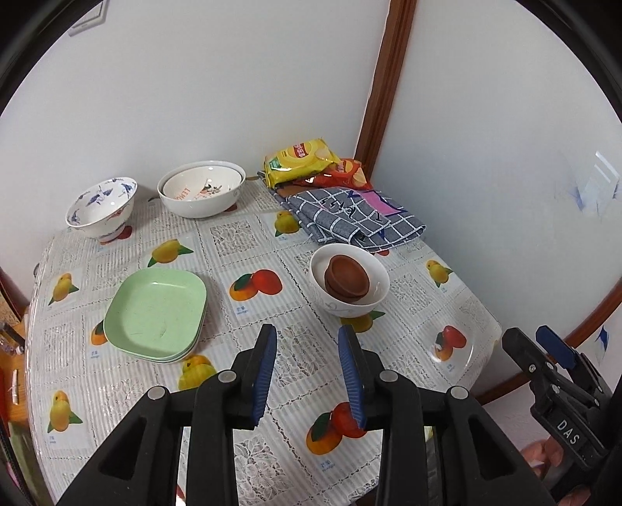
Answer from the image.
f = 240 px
The picture puts the spot at pixel x=320, y=213 at a depth of 435 mm.
From the lens, the spot at pixel x=334, y=183 is about 576 mm away.
The picture puts the spot at pixel x=384, y=221 at a depth of 505 mm.
Relative to the camera, the spot at pixel x=156, y=210 sits at a depth of 456 mm.
The direct distance between the spot at pixel x=156, y=210 and the spot at pixel x=239, y=101 works out to 324 mm.
The spot at pixel x=279, y=438 lies at a distance from the spot at pixel x=384, y=221 of about 459 mm.
Measured from the camera, the spot at pixel x=291, y=229 is 479 mm away.
The camera sees the spot at pixel x=279, y=438 at a depth of 223 mm.
